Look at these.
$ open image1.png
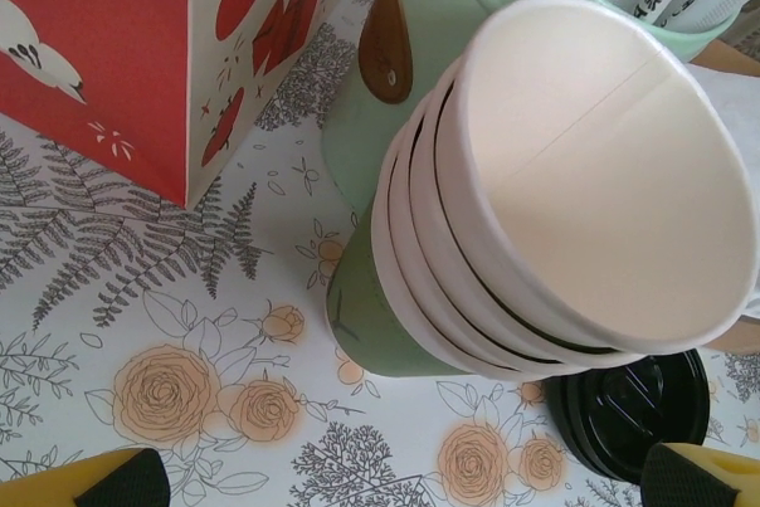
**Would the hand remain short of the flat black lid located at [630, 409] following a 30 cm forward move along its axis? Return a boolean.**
false

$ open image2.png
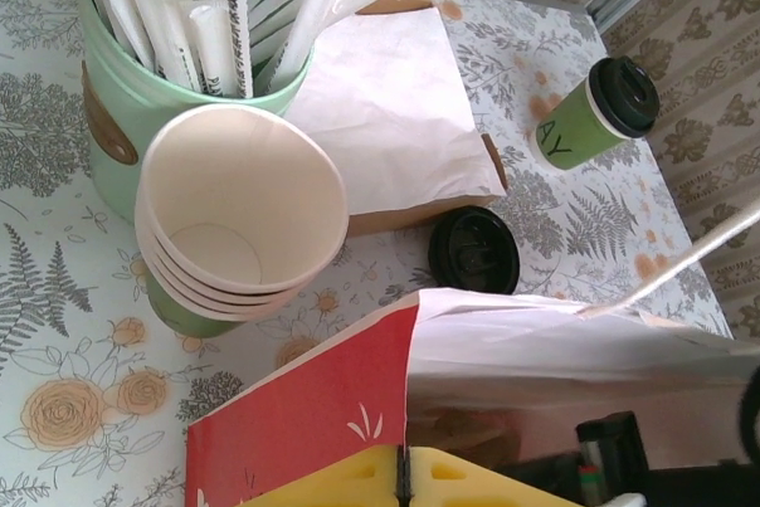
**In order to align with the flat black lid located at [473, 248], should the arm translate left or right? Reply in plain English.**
Right, no doubt.

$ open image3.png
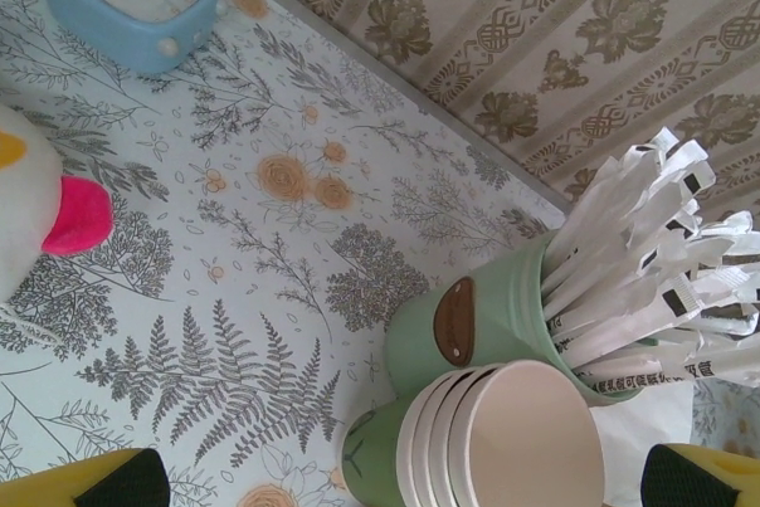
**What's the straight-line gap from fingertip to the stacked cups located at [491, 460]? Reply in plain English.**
I'd put it at 16.2 cm.

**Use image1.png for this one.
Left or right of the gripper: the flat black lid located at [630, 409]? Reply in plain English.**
Right.

